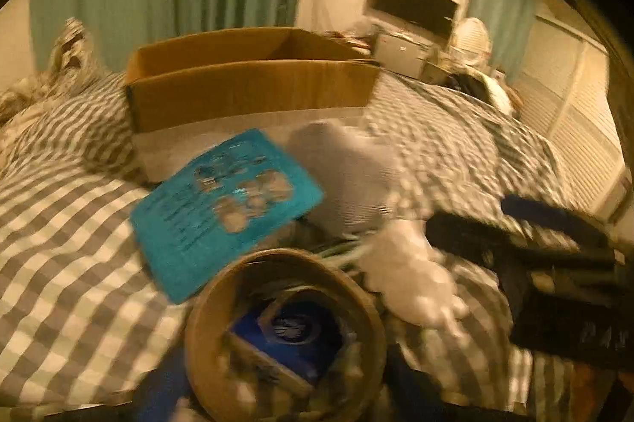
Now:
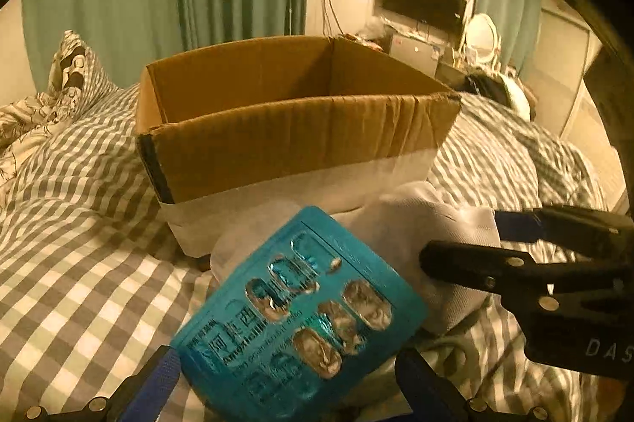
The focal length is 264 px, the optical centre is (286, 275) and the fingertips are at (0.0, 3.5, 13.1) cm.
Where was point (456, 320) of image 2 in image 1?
[353, 217]
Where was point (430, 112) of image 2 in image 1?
[348, 72]
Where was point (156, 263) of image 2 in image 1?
[124, 183]
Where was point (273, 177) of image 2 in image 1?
[223, 116]
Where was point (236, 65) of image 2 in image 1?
[209, 48]
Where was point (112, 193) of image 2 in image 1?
[99, 147]
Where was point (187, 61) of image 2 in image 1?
[168, 45]
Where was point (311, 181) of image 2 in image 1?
[254, 121]
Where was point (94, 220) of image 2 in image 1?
[83, 159]
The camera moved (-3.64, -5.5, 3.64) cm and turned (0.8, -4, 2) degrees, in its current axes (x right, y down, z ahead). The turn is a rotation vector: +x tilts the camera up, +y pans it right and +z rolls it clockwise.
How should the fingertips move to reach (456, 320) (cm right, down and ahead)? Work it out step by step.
In image 1: (353, 217)
Lens distortion: too large to triangulate
Depth by eye ≈ 11.5 cm
Right of the camera ≈ 8.8 cm
Down from the camera ≈ 2.3 cm
From the fingertips = (right, down, depth) - fingertips = (8.8, 2.3, 11.5) - (0.0, 3.5, 13.1) = (8.8, -1.2, -1.6) cm
Between the fingers? no
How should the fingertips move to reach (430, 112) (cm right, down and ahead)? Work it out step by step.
In image 1: (348, 72)
Lens distortion: too large to triangulate
Depth by eye ≈ 13.0 cm
Right of the camera ≈ 9.4 cm
Down from the camera ≈ -10.8 cm
From the fingertips = (right, down, depth) - fingertips = (9.4, -10.8, 13.0) - (0.0, 3.5, 13.1) = (9.4, -14.3, -0.1) cm
Between the fingers? no
